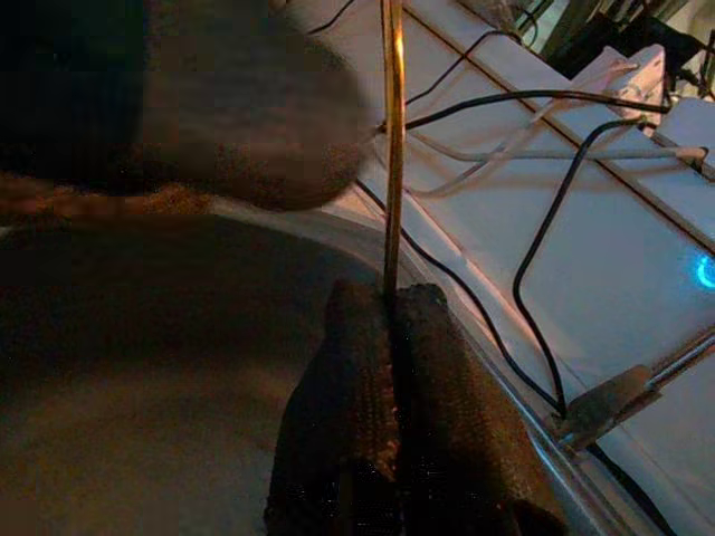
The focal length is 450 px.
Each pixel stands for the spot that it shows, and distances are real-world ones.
Determine the distance from point column 559, row 391 to point column 592, row 459. Answer: Approximately 6.1 cm.
the depth at point column 445, row 188? Answer: It's 51.9 cm away.
Give me the depth of point column 559, row 391. Answer: It's roughly 41.3 cm from the lens.
Depth to point column 577, row 142, please. Answer: 43.2 cm.
